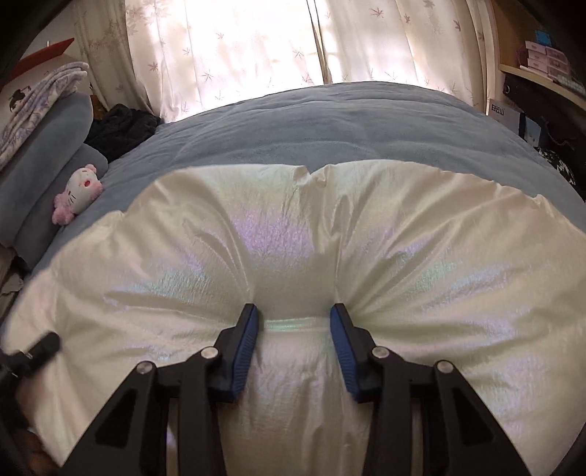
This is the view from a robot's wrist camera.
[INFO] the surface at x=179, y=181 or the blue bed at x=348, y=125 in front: the surface at x=179, y=181
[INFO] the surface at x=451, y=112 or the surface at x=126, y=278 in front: the surface at x=126, y=278
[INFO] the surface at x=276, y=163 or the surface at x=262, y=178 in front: the surface at x=262, y=178
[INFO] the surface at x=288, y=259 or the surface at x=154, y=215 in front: the surface at x=288, y=259
